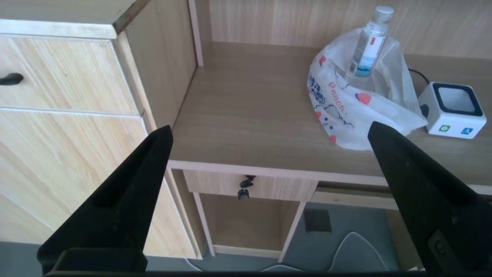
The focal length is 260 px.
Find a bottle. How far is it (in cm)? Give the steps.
Position in the image: (374, 31)
Edges: (360, 36), (382, 46)
Span in the image = sqrt((382 - 360)^2 + (46 - 36)^2) = 24 px
Physical span: about 4.9 cm
Distance from the camera = focal length * physical span / span in the image = 260 * 4.9 / 24 = 53.1 cm
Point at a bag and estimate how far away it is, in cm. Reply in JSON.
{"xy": [349, 107], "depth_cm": 48.0}
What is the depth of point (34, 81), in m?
0.362
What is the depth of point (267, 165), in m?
0.474
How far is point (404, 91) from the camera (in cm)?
56.1
